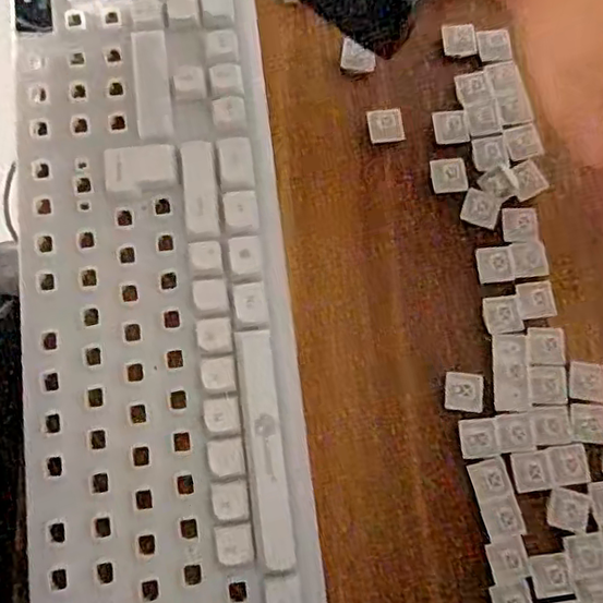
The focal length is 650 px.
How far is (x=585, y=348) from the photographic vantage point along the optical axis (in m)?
0.320

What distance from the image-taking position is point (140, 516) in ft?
0.938

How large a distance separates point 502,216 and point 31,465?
0.826 ft

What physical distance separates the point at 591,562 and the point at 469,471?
0.065 metres

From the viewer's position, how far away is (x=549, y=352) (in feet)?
1.044

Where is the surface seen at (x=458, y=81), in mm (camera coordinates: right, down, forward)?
(82, -115, 339)

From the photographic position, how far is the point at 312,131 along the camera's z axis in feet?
1.090

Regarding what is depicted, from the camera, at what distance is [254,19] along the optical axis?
1.065ft

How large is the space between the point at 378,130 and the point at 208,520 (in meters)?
0.206

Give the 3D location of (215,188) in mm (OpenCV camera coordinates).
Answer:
(-42, -55, 312)

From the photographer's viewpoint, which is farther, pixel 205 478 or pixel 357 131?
pixel 357 131

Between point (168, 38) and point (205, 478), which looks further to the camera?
point (168, 38)

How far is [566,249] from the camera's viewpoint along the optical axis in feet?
1.073

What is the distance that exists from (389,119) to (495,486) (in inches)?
7.25

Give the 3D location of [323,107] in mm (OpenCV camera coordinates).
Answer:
(11, -101, 334)

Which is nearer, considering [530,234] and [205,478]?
[205,478]

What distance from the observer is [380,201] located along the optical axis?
32.7 cm

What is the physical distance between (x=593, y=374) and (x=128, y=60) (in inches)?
10.85

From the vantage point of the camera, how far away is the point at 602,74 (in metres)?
0.227

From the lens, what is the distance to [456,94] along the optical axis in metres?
0.339

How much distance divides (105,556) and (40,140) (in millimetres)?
198
